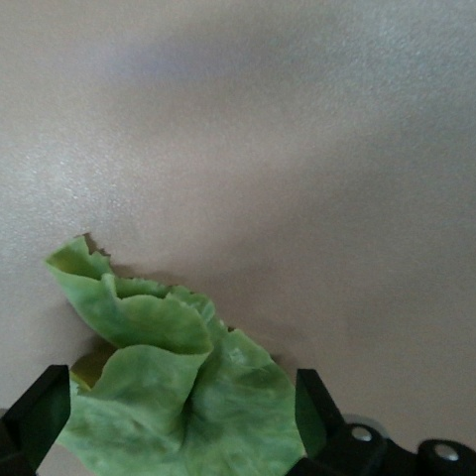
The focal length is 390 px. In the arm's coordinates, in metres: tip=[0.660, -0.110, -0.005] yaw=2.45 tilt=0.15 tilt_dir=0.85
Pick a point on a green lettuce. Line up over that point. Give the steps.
Green lettuce: pixel (185, 399)
Going straight down, the gripper lands at: (183, 387)
Error right in the image ≈ 0.002 m
Error up in the image ≈ 0.003 m
Image right, in the arm's axes = (cos(yaw), sin(yaw)) = (cos(2.45), sin(2.45)) = (-0.770, 0.638)
Image up, in the arm's axes = (-sin(yaw), cos(yaw)) = (-0.638, -0.770)
Move = error right × image right + error up × image up = 0.002 × (-0.770, 0.638) + 0.003 × (-0.638, -0.770) = (-0.003, -0.001) m
Target = tip + move = (0.660, -0.110) + (-0.003, -0.001) = (0.657, -0.111) m
Distance to move = √((-0.003)² + (-0.001)²) = 0.003 m
Lined up to begin with (within 0.02 m)? 0.003 < 0.02, so yes
